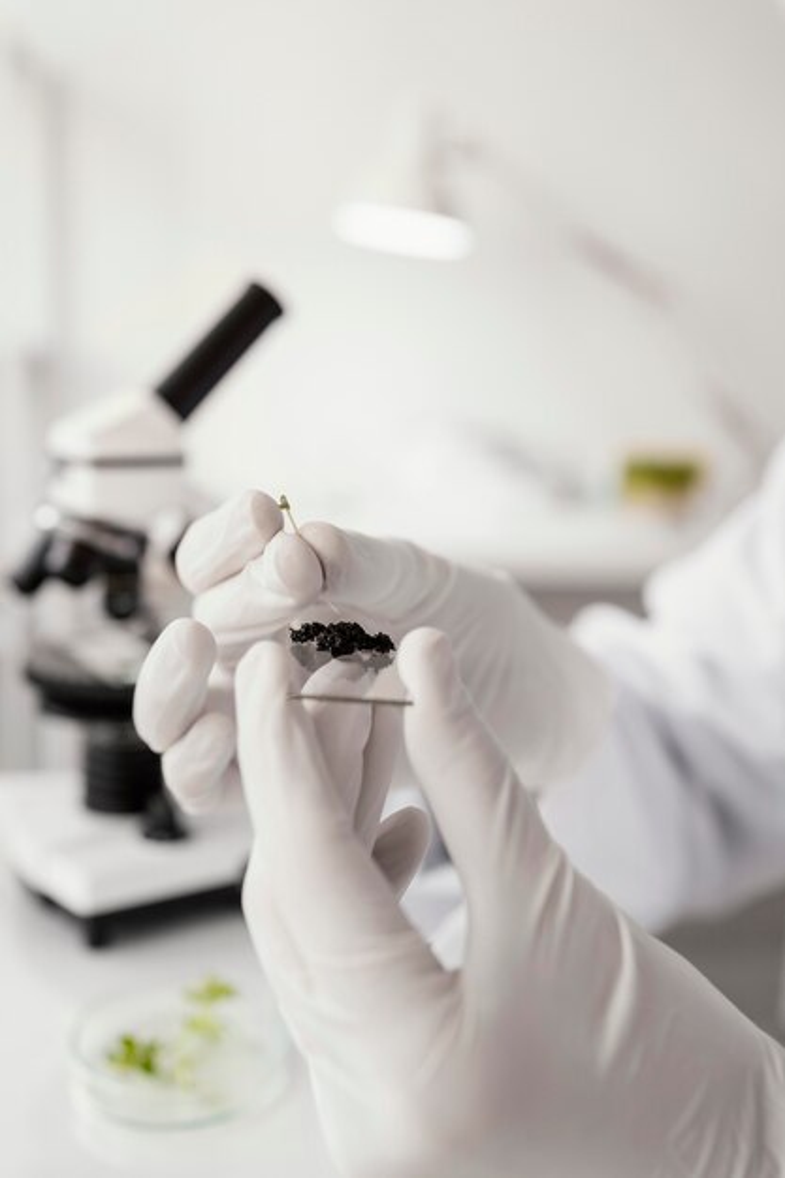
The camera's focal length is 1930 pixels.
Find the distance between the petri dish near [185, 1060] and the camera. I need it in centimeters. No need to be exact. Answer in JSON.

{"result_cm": 76}

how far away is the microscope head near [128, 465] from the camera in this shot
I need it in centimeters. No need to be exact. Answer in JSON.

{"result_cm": 87}

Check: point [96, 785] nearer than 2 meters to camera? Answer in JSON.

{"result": true}

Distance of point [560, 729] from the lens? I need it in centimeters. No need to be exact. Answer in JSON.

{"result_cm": 78}

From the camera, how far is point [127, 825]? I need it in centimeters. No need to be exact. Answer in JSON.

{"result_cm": 98}

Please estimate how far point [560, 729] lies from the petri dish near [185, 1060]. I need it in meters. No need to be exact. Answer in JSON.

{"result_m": 0.20}

